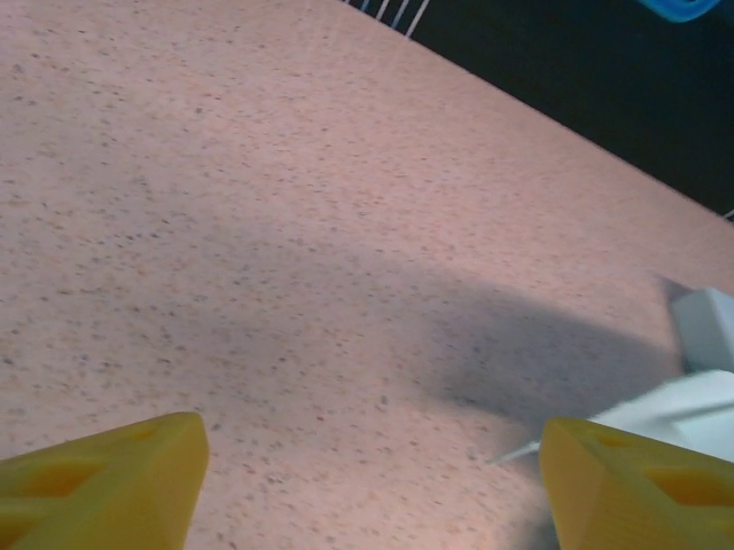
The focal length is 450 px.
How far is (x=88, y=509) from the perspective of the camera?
58mm

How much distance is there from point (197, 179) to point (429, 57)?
322 millimetres

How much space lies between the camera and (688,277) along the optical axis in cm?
49.0

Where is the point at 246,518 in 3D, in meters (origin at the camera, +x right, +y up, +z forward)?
(-0.056, -0.112, 0.204)

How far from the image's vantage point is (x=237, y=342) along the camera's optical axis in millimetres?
243

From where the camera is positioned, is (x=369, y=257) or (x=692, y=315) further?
(x=692, y=315)

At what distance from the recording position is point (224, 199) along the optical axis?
285 millimetres

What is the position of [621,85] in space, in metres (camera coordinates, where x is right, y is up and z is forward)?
(0.284, 0.212, 0.494)

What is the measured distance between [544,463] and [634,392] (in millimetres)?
326

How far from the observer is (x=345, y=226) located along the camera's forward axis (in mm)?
317

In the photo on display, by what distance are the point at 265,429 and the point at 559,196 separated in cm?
37.6

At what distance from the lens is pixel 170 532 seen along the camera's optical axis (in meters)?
0.079

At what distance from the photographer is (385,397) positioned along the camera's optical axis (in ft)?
0.868

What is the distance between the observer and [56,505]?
0.192 feet

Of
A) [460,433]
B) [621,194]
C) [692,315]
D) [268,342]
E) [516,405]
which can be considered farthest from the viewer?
[621,194]

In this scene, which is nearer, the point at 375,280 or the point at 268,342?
the point at 268,342

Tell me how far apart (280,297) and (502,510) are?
0.595 feet

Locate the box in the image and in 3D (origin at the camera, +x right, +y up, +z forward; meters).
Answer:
(700, 401), at (0.142, -0.054, 0.188)
